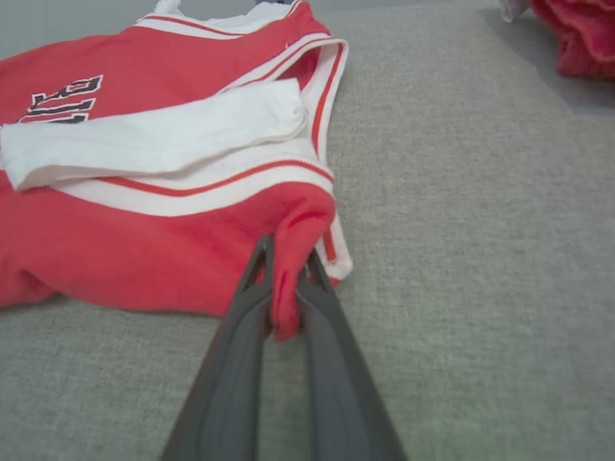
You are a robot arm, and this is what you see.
(1) How far apart are the white sleeve at (x=150, y=135) and pixel (x=264, y=53) in real space, point to point? (Unit: centimeters) Reply in plain English.
Solution: The estimated distance from pixel (x=264, y=53) to the white sleeve at (x=150, y=135) is 10.0 cm.
(2) How far apart are pixel (x=488, y=243) and pixel (x=273, y=374) in real space, point to point? (Unit: centimeters) Reply in plain English.
Solution: The estimated distance from pixel (x=273, y=374) to pixel (x=488, y=243) is 8.7 cm.
(3) How far apart are pixel (x=431, y=346) and pixel (x=81, y=363) in real space, point to point? (Unit: centimeters) Reply in plain English.
Solution: The estimated distance from pixel (x=81, y=363) to pixel (x=431, y=346) is 11.5 cm.
(4) How far apart are pixel (x=244, y=360) and pixel (x=226, y=349) in real space, point to point? (Unit: centimeters) Reply in plain English.
Solution: The estimated distance from pixel (x=226, y=349) to pixel (x=244, y=360) is 0.4 cm.
(5) How much larger is the depth of the white sleeve at (x=150, y=135) than that of pixel (x=244, y=360)? (Unit: centimeters) Reply in plain English.
Solution: The depth gap between pixel (x=244, y=360) and the farther white sleeve at (x=150, y=135) is 7.1 cm.
(6) When you look at this picture and think about how far things are from the camera, which would you say is nearer, pixel (x=431, y=346) or pixel (x=226, y=349)? Reply in plain English.
Solution: Of the two, pixel (x=431, y=346) and pixel (x=226, y=349), the one nearest the camera is pixel (x=226, y=349).
(7) How far into the scene is pixel (x=81, y=363), counting from the camera? (Unit: centimeters) Reply in plain English.
Solution: Judging by eye, pixel (x=81, y=363) is 10.1 cm from the camera.
(8) What depth would a depth sensor at the camera report for pixel (x=273, y=374)? (Unit: centimeters) Reply in plain English.
Solution: From the viewpoint of this photo, pixel (x=273, y=374) is 9.5 cm away.
